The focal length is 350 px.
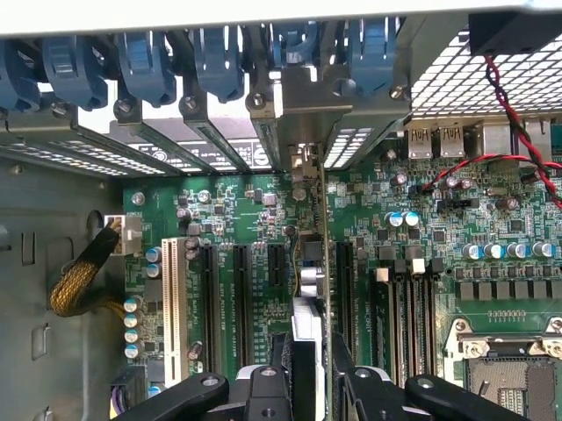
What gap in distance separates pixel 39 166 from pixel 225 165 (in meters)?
0.088

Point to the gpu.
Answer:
[307, 302]

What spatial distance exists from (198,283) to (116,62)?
14.4cm

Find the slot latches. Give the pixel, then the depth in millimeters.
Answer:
(145, 67), 89 millimeters

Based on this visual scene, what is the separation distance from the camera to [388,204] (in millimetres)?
210

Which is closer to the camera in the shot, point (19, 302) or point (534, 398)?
point (19, 302)

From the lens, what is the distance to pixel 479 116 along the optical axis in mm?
174

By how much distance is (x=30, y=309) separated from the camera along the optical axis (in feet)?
0.493

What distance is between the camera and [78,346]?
0.181 m

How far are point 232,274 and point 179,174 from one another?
70mm

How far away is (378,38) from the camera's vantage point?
85 mm

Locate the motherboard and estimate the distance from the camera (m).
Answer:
(237, 210), 0.214 m

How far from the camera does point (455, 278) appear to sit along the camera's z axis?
206 mm

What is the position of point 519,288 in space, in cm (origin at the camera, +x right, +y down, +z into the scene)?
(13.9, 4.3, 19.9)

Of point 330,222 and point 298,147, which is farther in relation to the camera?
point 330,222

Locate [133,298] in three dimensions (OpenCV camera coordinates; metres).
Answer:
(-0.089, 0.051, 0.209)

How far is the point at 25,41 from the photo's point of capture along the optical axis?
0.301 feet

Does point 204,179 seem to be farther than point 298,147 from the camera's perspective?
Yes

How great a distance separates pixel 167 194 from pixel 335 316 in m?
0.128

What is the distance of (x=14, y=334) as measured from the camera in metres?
0.141
